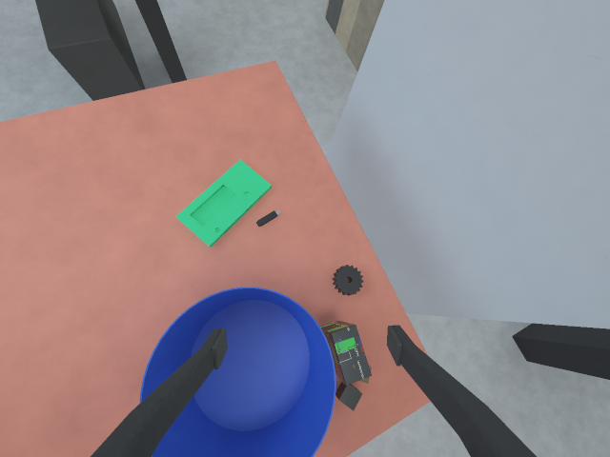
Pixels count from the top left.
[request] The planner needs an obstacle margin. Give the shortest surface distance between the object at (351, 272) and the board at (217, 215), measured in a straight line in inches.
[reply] 7 in
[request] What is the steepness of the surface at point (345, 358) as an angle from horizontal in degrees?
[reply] 0 degrees
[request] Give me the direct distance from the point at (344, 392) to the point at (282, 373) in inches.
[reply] 4 in
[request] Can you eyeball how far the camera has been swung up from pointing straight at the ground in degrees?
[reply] 18 degrees
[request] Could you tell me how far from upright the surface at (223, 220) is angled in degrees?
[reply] 90 degrees
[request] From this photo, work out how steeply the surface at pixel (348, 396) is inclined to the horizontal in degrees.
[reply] 1 degree
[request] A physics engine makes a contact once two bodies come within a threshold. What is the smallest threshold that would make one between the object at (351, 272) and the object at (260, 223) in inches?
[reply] 5 in
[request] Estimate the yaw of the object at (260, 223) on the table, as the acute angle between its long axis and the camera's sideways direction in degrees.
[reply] 36 degrees
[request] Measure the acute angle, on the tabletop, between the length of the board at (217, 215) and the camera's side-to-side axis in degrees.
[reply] 50 degrees
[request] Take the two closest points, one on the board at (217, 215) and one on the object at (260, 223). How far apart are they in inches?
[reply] 1 in
